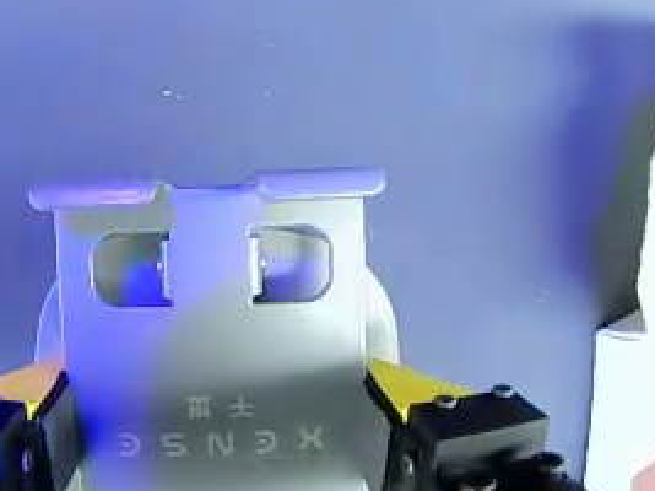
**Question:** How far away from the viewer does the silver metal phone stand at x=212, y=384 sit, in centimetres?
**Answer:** Estimated at 9.1 cm.

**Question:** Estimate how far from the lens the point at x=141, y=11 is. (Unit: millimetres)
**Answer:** Roughly 189 mm from the viewpoint.

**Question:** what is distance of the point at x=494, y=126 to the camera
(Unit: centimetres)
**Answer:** Estimated at 24.6 cm.

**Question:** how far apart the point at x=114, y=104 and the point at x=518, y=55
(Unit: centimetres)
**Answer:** Approximately 20.2 cm.

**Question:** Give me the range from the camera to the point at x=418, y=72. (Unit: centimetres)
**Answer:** 23.0 cm or so.

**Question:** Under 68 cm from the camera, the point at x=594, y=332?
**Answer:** Yes.

